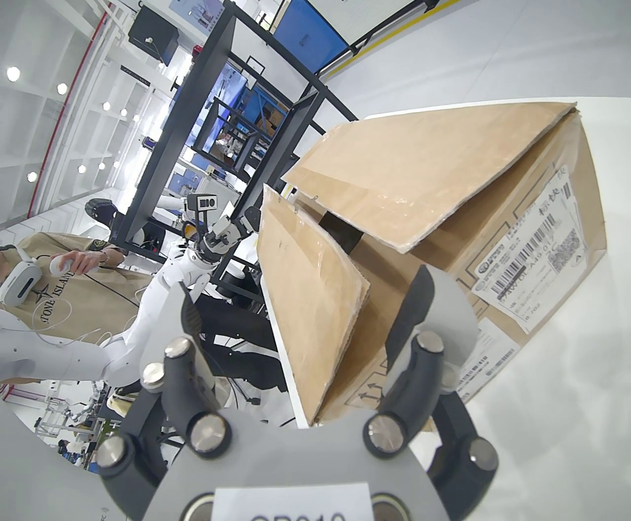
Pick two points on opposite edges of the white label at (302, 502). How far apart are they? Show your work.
True size ~ 3.1 cm
Endpoints: (214, 502), (370, 502)
Apparent size = 370 - 214 = 156 px
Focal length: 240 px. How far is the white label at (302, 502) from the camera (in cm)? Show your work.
Depth = focal length * true size / apparent size = 240 * 3.1 / 156 = 4.8 cm
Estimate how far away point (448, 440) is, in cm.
6.9
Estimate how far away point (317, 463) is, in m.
0.052
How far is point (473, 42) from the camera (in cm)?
136.3
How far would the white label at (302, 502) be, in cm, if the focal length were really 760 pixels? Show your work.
Depth = focal length * true size / apparent size = 760 * 3.1 / 156 = 15.1 cm
